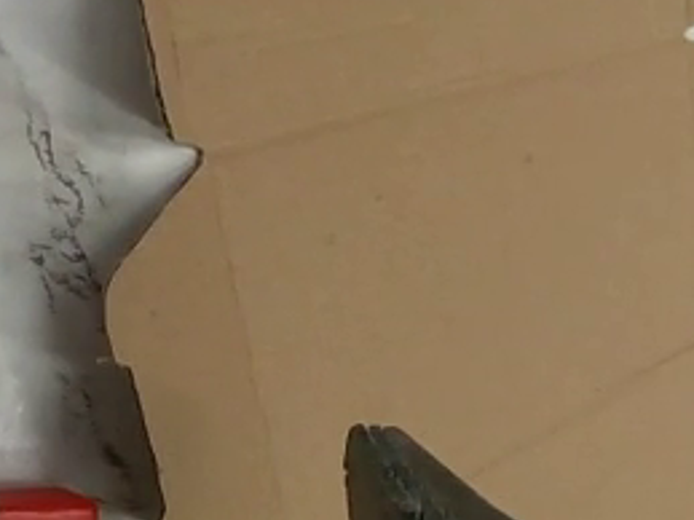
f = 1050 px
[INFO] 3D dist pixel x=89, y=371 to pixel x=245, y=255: 0.042 meters
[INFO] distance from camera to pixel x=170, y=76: 0.205 meters
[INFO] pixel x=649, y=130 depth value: 0.312 meters
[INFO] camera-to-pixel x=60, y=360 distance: 0.191 meters
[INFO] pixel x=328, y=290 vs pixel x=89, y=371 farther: Pixel x=328, y=290
